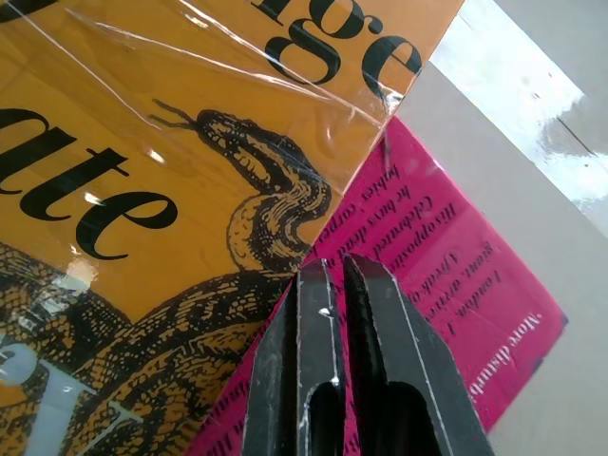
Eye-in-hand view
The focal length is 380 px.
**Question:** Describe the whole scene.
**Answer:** An orange cover with large black lettering and a drawing of a snake overlaps a bright pink printed cover with small dark text. Both lie on a pale, shiny surface. Two dark gripper fingers reach in from the bottom of the view.

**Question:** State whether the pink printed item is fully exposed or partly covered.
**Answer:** It is partly covered by the orange item.

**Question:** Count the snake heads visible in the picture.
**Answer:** One snake head.

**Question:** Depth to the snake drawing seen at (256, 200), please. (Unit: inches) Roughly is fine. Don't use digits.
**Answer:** Four inches

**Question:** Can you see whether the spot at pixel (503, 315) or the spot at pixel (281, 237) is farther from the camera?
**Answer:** The spot at pixel (503, 315)

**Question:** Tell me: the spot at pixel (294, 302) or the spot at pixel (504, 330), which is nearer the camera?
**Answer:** The spot at pixel (294, 302)

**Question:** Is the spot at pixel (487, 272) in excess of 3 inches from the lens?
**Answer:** Yes

